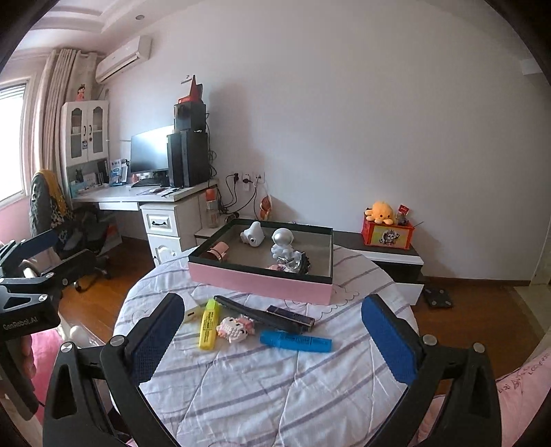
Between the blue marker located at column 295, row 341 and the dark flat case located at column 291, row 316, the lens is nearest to the blue marker.
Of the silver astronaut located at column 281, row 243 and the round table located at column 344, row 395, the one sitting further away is the silver astronaut.
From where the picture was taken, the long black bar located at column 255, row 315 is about 30 cm away.
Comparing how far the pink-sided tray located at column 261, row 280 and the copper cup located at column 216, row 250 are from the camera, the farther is the copper cup.
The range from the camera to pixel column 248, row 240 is 53 cm.
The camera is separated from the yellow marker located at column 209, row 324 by 29 cm.
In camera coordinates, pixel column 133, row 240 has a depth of 205 cm.
